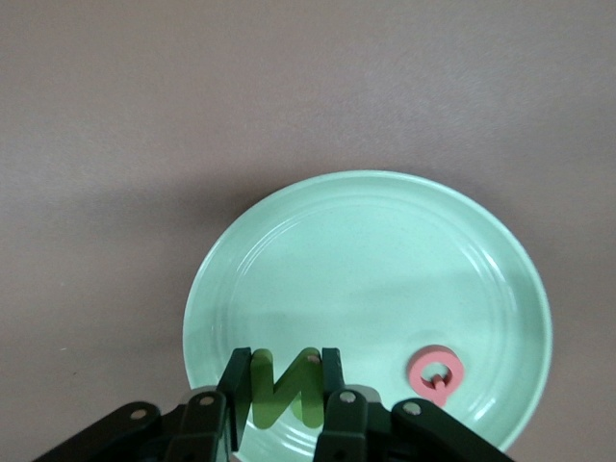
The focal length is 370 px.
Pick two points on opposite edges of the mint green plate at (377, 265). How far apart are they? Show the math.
Real size ≈ 18.4 cm
Opposite edges: (204, 261), (550, 331)
Size in the image = √((550 - 204)² + (331 - 261)²) = 353 px
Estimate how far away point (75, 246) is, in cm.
22.8
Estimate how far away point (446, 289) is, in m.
0.214
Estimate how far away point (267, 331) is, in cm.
22.7
